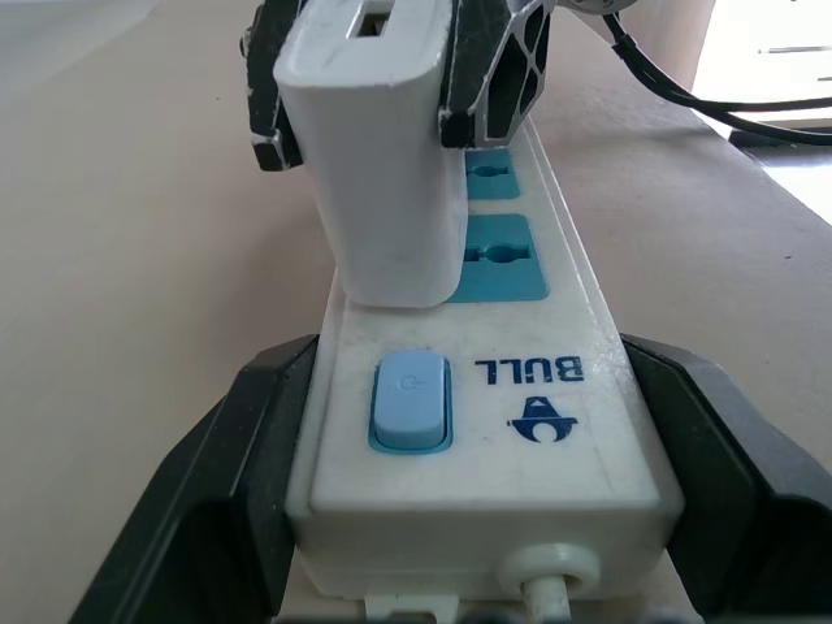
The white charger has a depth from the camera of 74mm.
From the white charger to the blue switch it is 35mm.
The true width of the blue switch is 12mm.
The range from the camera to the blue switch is 80mm.
